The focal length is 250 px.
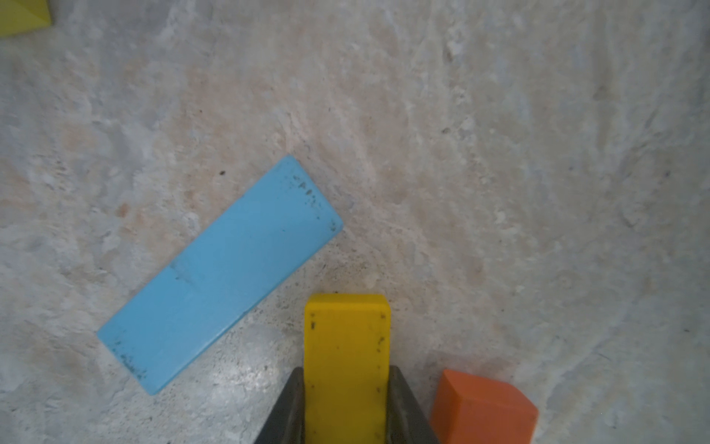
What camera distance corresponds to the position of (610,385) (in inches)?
3.86

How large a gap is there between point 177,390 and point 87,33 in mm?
130

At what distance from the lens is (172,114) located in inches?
3.63

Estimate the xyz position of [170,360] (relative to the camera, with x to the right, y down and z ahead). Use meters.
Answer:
(-0.059, 0.039, 0.084)

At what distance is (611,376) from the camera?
98 millimetres

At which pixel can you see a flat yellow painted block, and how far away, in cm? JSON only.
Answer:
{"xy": [347, 326], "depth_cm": 8.1}

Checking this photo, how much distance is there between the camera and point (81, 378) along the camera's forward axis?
3.93 inches

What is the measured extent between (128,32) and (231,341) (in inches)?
4.47

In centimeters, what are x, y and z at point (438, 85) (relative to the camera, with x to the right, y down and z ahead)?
(3.4, -5.1, 9.0)

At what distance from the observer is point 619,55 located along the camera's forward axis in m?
0.089

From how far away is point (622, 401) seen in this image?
98 mm

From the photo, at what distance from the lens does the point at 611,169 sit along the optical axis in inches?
3.62

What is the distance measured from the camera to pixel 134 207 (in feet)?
0.311

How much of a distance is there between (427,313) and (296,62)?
0.100 meters
